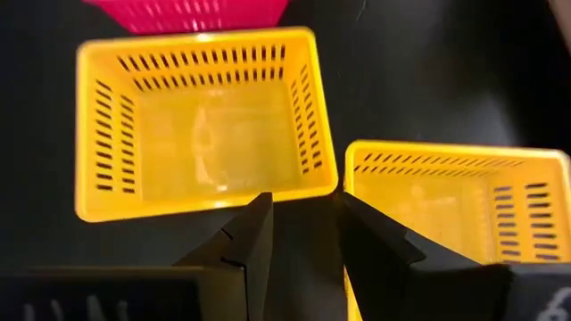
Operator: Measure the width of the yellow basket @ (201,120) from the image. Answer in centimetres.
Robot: Best guess: 15.1 cm.
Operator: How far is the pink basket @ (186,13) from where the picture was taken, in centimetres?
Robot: That's 22.0 cm.
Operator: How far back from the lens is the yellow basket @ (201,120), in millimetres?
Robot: I'd estimate 236 mm.
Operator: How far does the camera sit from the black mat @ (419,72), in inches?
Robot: Its depth is about 10.2 in.
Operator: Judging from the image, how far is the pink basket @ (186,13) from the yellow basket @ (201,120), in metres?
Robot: About 0.081 m.
